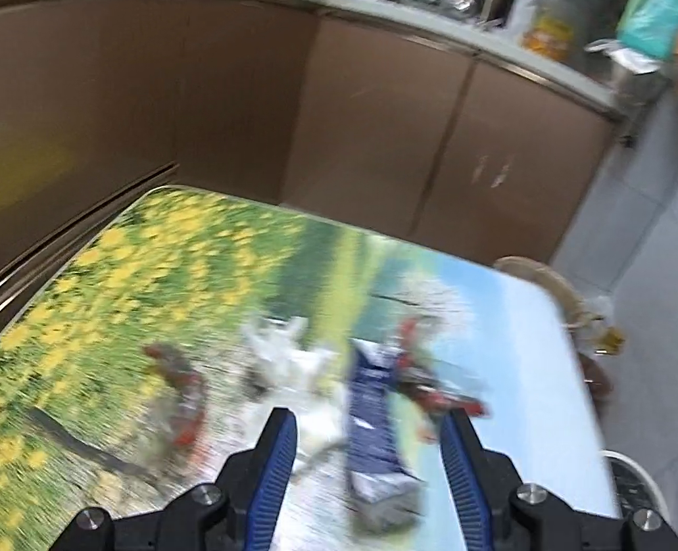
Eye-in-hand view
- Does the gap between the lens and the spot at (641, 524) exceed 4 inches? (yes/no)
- no
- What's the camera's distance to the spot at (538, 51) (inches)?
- approx. 47.8 inches
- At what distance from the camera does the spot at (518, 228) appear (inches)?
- approx. 45.0 inches
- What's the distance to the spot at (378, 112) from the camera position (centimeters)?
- approx. 109.0 centimeters
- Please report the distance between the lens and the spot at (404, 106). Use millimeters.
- approx. 1060 millimeters
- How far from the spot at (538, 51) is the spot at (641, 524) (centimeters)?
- approx. 162.2 centimeters
